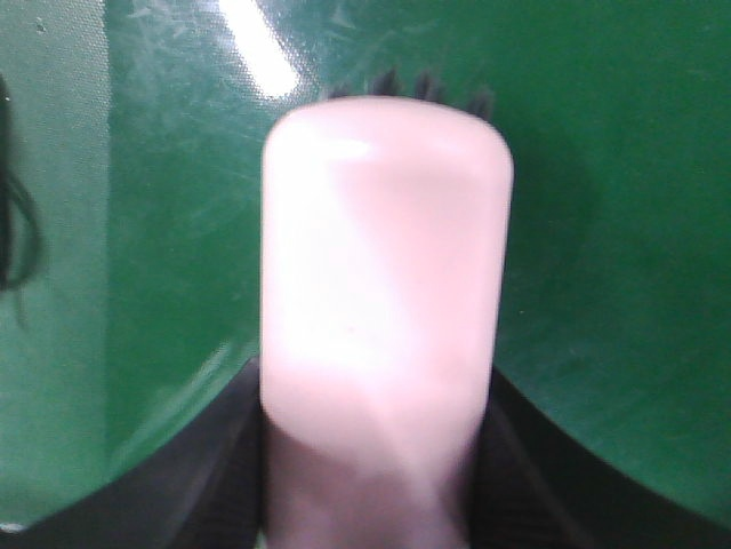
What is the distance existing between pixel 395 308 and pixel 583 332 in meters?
0.14

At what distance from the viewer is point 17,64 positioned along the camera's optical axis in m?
0.20

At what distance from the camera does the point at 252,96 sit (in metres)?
0.20

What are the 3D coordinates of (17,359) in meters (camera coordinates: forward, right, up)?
(0.246, -0.150, -0.045)

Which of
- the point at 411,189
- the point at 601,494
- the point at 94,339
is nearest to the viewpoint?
the point at 601,494

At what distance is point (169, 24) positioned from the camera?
0.636 ft

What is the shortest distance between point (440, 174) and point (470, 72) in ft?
0.35

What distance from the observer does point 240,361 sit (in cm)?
23.4

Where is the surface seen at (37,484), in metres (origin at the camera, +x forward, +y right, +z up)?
(0.266, -0.153, -0.107)

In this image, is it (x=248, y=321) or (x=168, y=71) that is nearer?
(x=168, y=71)

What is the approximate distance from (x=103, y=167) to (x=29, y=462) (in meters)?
0.15

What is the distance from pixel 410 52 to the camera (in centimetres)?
18.8

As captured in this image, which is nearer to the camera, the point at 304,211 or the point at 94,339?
the point at 304,211

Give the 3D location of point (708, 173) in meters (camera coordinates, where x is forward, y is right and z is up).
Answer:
(0.188, 0.114, 0.028)

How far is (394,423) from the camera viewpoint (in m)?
0.10

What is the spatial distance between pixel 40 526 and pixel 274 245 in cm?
5.6

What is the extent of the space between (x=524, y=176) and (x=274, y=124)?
8.9cm

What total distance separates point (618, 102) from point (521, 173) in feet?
0.12

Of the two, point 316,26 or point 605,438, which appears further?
point 605,438

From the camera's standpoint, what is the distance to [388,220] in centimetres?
9.5

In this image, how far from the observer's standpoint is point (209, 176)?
0.688ft

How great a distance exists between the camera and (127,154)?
211mm

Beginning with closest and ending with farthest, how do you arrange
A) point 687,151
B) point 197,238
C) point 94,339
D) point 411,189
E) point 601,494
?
point 601,494 < point 411,189 < point 687,151 < point 197,238 < point 94,339
